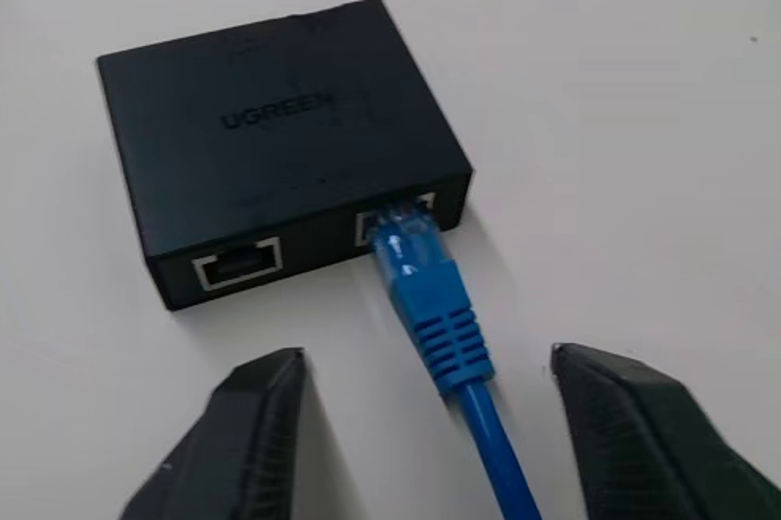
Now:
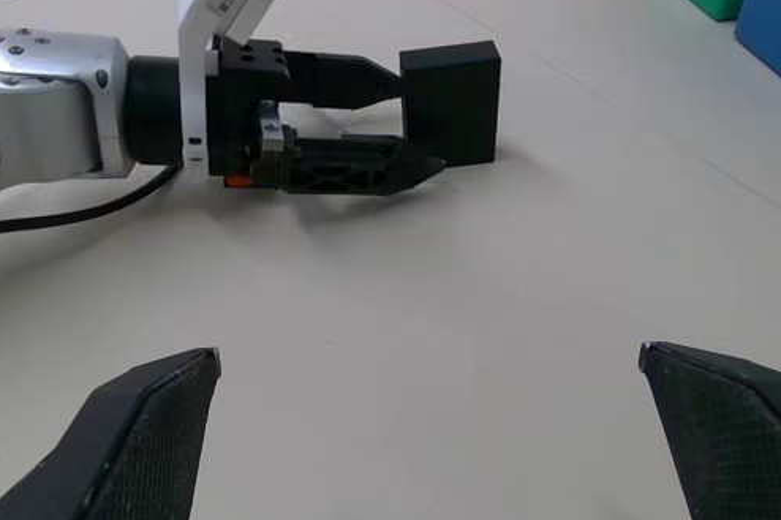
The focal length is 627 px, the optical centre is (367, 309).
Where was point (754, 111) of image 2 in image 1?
out of view
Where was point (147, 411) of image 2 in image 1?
on the gripper
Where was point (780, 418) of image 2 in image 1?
on the gripper
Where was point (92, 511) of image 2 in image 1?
on the gripper
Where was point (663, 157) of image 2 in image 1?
out of view
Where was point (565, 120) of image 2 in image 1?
out of view
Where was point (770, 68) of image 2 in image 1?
out of view
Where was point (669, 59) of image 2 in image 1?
out of view
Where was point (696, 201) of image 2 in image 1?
out of view
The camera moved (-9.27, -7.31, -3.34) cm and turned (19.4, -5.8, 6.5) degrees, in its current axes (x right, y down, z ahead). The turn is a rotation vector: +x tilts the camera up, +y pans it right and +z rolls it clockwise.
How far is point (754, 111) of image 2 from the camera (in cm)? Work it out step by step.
In image 1: out of view, so can't triangulate
Depth ≈ 34.6 cm
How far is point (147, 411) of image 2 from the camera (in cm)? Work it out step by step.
In image 1: it moves with the camera, so can't triangulate
Depth ≈ 7.4 cm
